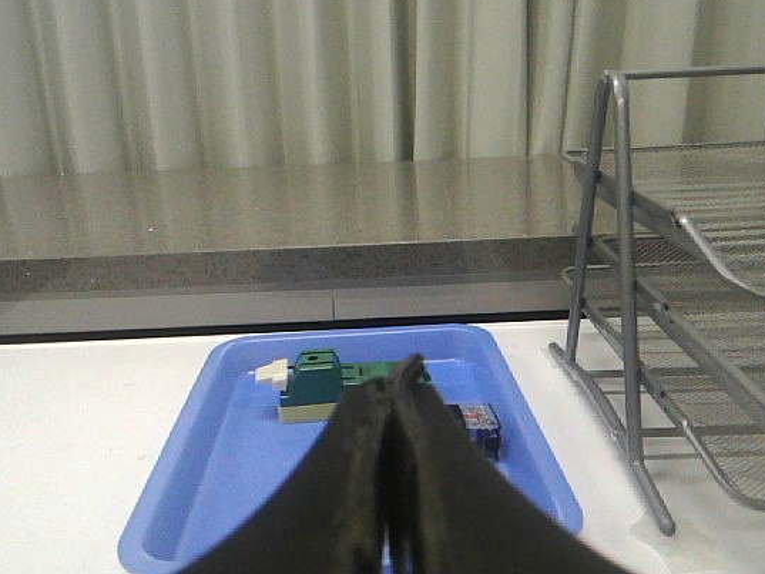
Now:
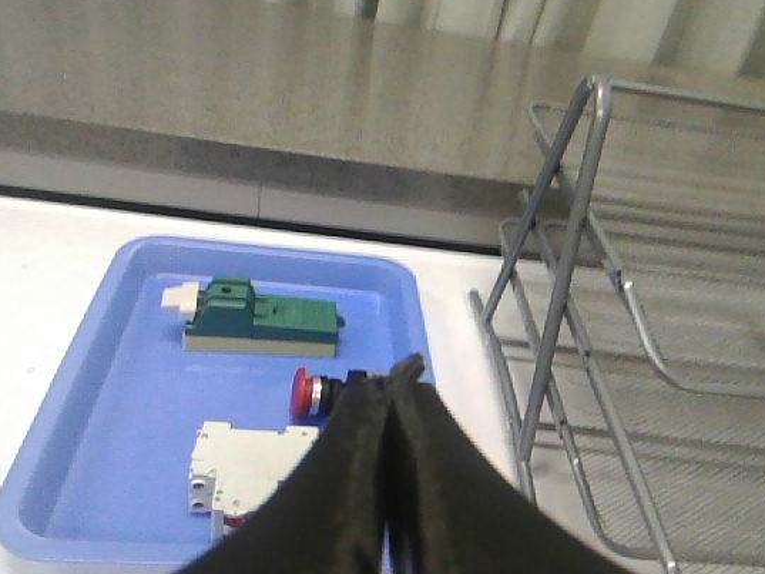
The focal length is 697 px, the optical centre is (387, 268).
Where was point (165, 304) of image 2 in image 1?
[259, 379]
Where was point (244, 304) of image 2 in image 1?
[331, 366]
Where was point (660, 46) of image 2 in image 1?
[685, 130]
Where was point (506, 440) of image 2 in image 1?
[617, 456]
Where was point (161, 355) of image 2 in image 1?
[260, 430]
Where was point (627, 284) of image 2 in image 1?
[683, 219]
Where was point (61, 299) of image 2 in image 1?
[163, 403]
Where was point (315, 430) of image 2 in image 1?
hidden
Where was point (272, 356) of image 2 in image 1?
hidden
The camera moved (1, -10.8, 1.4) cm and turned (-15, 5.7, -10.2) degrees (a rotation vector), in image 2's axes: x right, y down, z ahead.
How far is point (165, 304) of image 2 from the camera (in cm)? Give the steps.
In image 1: (259, 379)
Lens distortion: small
With the camera's turn undone = (259, 379) rotated by (15, -5.7, 10.2) degrees = (184, 165)
Parallax in y = 165 - 304 = -139 px
Pixels from centre = 165 - 268 = -103 px
Depth = (focal length × move down - pixels from centre × move ahead) / parallax = (697 × (-10.8) - (-103) × 1.4) / (-139) = (-7527.6 - (-144.2)) / (-139) = -7383.4 / (-139) = 53.1 cm
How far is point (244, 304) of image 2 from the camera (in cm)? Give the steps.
In image 1: (331, 366)
Lens distortion: small
With the camera's turn undone = (331, 366) rotated by (15, -5.7, 10.2) degrees = (260, 165)
Parallax in y = 165 - 304 = -139 px
Pixels from centre = 165 - 268 = -103 px
Depth = (focal length × move down - pixels from centre × move ahead) / parallax = (697 × (-10.8) - (-103) × 1.4) / (-139) = (-7527.6 - (-144.2)) / (-139) = -7383.4 / (-139) = 53.1 cm
